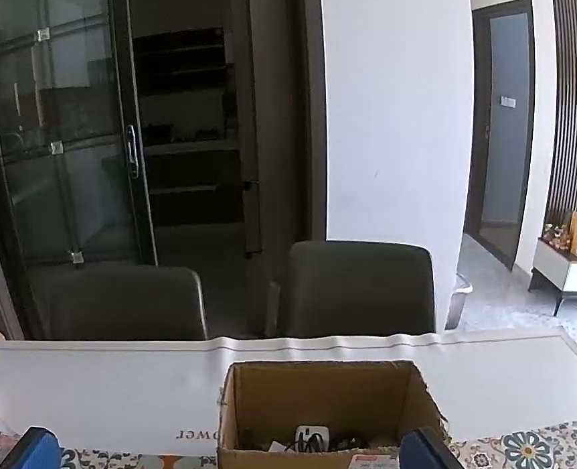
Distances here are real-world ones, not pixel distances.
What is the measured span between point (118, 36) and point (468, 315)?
2.32m

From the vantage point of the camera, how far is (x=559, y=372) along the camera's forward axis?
67.6 cm

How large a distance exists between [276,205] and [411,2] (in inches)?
41.11

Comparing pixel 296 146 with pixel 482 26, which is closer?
pixel 296 146

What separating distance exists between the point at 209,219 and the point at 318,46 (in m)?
2.36

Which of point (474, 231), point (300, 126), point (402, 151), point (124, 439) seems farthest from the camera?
point (474, 231)

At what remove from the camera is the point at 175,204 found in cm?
345.0

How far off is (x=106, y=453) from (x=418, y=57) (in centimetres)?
156.1

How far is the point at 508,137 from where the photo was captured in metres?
3.42

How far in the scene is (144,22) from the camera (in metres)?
3.01

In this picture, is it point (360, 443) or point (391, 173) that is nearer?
point (360, 443)

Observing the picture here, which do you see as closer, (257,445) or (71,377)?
(257,445)

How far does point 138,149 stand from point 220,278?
1313mm

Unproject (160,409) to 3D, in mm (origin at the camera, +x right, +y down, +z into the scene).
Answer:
(-204, 279, 595)

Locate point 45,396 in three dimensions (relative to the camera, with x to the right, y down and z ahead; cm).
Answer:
(-43.2, 27.7, 59.8)

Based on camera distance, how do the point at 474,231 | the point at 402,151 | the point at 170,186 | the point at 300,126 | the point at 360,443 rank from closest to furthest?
the point at 360,443 < the point at 402,151 < the point at 300,126 < the point at 170,186 < the point at 474,231

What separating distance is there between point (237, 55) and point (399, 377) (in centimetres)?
151.7

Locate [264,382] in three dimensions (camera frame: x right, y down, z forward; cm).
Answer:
(-2.8, 18.3, 48.8)

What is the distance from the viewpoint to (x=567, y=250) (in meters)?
2.31

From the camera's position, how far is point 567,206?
2.47 m

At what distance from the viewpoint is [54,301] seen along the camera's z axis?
32.47 inches

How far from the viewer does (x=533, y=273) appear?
103.35 inches

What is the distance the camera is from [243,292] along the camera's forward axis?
250.4cm
